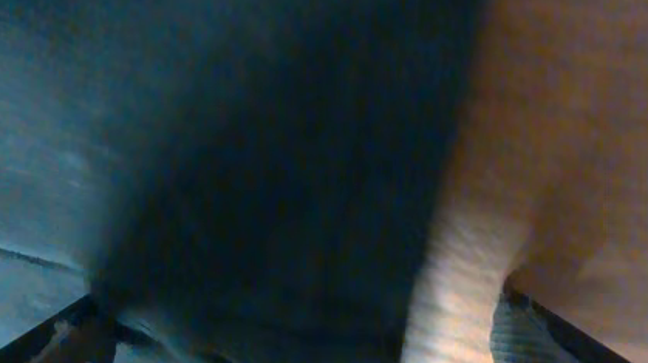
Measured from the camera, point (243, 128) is 9.0 centimetres away.
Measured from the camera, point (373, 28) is 8.0 centimetres away.
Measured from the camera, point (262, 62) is 8.4 centimetres away.
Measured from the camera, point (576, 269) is 9.1 centimetres away.
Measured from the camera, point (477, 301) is 9.8 centimetres away.
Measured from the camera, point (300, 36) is 8.2 centimetres away.
